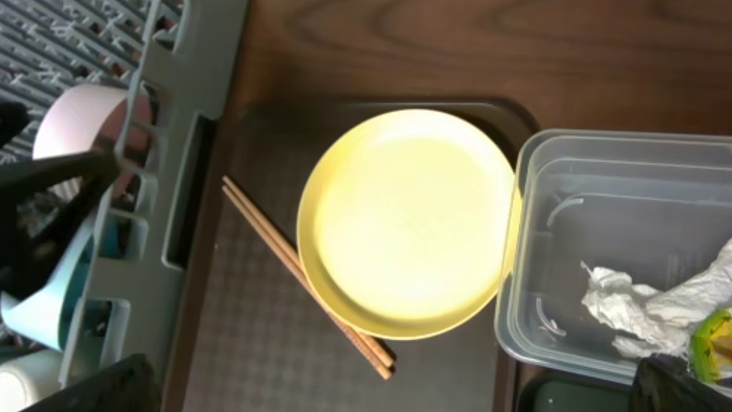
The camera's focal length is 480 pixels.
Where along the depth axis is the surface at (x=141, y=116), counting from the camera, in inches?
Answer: The surface at (x=141, y=116) sits about 16.4 in away.
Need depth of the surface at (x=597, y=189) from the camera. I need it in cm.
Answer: Close to 34.5 cm.
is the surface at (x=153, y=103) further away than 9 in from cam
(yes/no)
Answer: yes
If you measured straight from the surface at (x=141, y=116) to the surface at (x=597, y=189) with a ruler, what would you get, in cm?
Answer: Best guess: 37.4 cm.
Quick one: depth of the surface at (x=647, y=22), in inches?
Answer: Estimated at 14.4 in.
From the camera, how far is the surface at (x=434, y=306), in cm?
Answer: That's 37.1 cm.
